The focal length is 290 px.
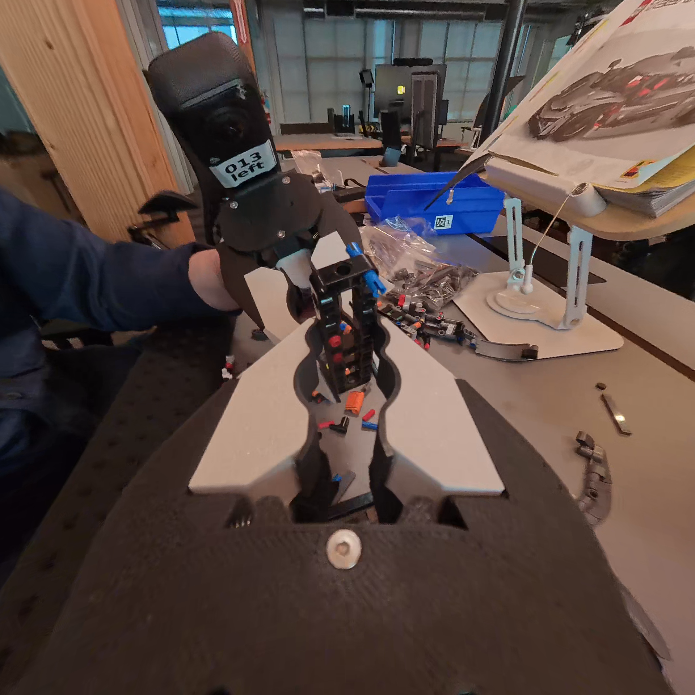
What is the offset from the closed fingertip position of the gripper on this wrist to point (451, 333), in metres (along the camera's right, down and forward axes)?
(0.129, -0.003, 0.212)

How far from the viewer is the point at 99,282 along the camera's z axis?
1.182ft

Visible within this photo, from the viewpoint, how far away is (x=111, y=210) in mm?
671

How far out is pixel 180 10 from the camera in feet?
15.067

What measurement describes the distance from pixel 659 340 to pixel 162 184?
99.3 centimetres

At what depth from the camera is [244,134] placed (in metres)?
0.155

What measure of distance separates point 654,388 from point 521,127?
341 millimetres

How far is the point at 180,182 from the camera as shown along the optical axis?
4.266 m

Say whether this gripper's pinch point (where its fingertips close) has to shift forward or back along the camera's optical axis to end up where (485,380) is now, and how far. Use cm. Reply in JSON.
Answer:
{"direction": "forward", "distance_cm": 16.8}

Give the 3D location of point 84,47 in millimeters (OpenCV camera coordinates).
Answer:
(-468, -533, 518)

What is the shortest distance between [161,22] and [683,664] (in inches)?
279.81

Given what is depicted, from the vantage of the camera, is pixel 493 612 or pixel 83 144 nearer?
pixel 493 612

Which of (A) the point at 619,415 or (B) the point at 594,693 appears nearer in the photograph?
(B) the point at 594,693

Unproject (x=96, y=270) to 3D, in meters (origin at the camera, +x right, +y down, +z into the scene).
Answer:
(-0.306, -0.094, 0.356)

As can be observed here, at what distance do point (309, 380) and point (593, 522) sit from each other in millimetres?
241

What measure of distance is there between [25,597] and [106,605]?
0.211 metres

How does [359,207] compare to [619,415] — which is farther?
[359,207]

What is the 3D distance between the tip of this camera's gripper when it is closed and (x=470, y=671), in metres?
0.129

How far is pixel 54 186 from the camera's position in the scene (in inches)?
88.54

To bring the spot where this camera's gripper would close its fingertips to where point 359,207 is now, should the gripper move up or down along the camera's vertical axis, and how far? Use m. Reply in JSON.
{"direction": "up", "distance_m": 0.393}

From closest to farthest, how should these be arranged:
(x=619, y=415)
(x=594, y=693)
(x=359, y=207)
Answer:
1. (x=594, y=693)
2. (x=619, y=415)
3. (x=359, y=207)

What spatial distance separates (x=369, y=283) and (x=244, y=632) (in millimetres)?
91

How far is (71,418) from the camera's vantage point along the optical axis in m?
0.303

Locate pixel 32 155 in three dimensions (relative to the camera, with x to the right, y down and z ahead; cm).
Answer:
(-232.0, -141.5, 214.4)

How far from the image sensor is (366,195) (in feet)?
2.631

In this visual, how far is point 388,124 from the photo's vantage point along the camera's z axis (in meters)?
4.041

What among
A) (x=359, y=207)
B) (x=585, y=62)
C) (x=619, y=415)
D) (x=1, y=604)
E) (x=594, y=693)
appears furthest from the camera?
(x=359, y=207)
